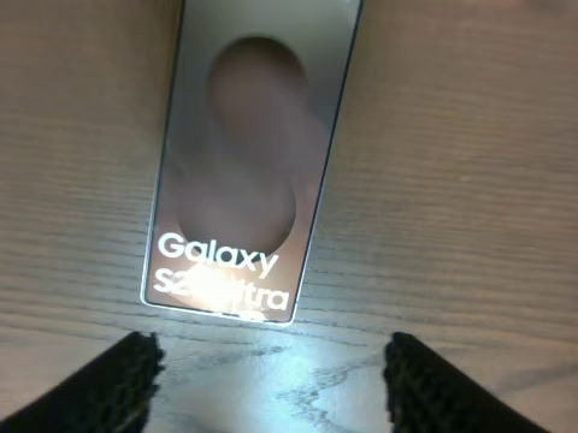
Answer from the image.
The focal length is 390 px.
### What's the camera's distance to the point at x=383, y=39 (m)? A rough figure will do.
Roughly 0.18 metres.

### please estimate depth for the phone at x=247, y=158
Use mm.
Roughly 187 millimetres.

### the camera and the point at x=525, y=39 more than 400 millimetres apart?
No.

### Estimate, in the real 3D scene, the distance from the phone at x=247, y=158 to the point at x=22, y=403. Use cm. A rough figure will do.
Roughly 18 centimetres.

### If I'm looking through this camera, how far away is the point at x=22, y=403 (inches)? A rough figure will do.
Roughly 8 inches.

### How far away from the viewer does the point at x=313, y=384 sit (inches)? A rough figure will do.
Roughly 9 inches.

